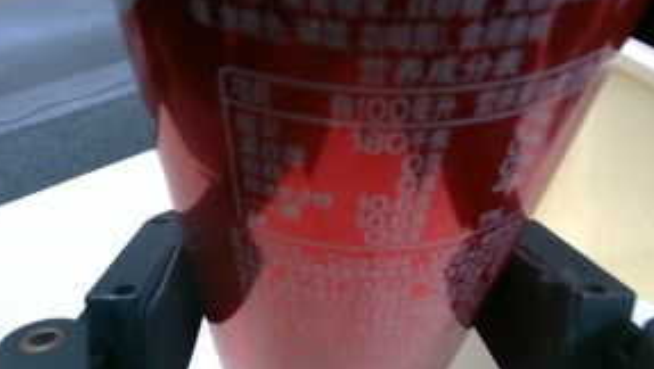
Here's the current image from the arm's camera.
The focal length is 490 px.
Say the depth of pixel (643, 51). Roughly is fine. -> Pixel (643, 51) sits about 0.26 metres away.
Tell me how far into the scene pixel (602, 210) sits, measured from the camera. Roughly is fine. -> Approximately 0.31 metres.
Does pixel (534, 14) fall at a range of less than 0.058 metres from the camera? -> yes
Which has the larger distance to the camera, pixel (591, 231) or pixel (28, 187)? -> pixel (28, 187)
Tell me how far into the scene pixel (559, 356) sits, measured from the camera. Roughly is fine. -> Approximately 0.07 metres.
